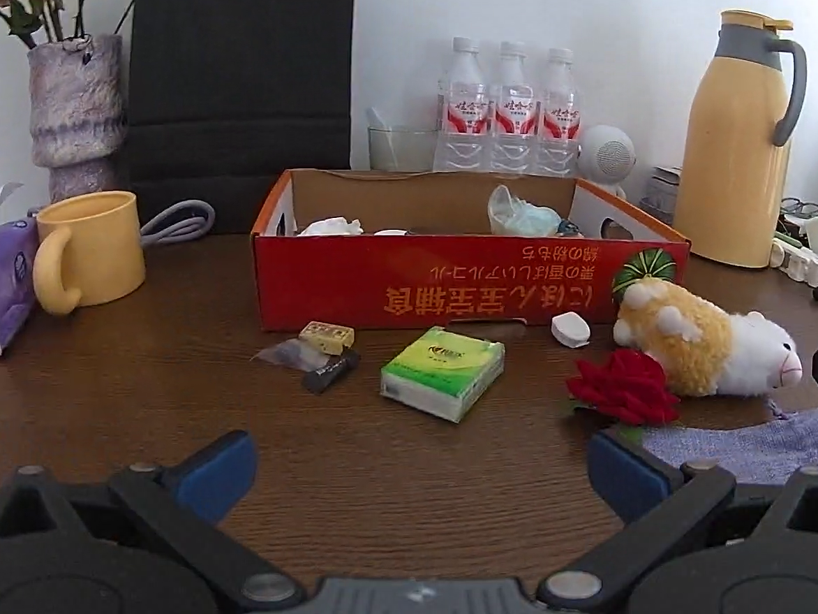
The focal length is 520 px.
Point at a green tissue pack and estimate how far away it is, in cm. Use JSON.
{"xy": [442, 374], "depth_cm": 28.7}
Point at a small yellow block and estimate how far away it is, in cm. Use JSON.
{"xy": [326, 337], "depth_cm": 33.7}
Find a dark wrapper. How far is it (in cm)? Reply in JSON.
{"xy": [329, 371], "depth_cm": 31.0}
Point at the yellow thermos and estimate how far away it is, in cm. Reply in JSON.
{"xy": [739, 145], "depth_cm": 50.8}
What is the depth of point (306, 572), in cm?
18.6
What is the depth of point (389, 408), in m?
0.290
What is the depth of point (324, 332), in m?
0.341
